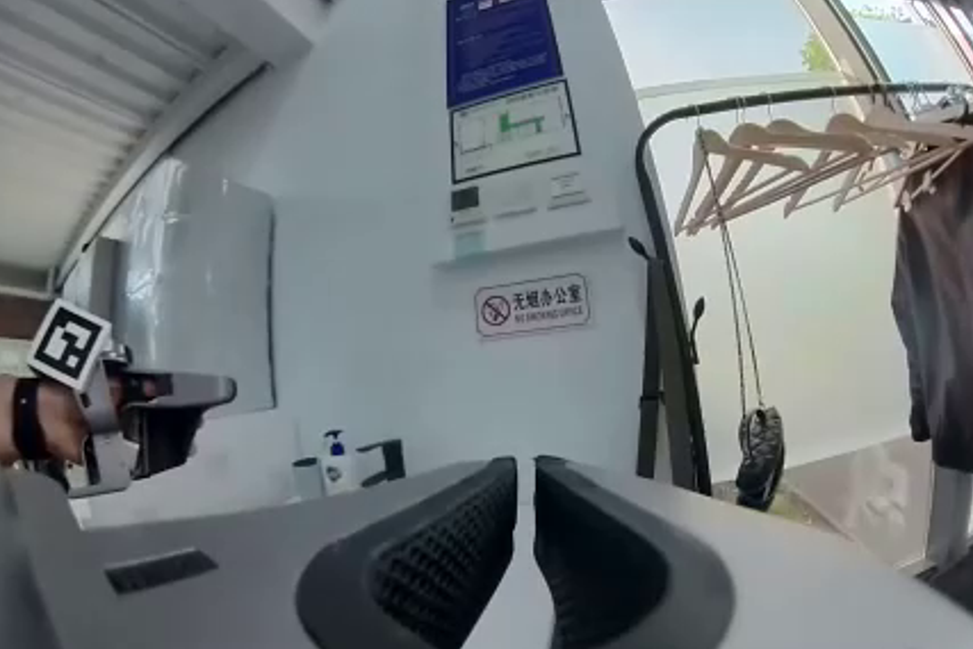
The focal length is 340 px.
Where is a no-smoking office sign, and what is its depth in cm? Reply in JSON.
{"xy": [541, 304], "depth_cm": 72.7}
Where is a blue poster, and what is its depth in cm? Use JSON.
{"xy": [500, 28], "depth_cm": 82.4}
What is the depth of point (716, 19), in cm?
111.8
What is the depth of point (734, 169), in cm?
60.3
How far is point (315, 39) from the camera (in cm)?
110.2
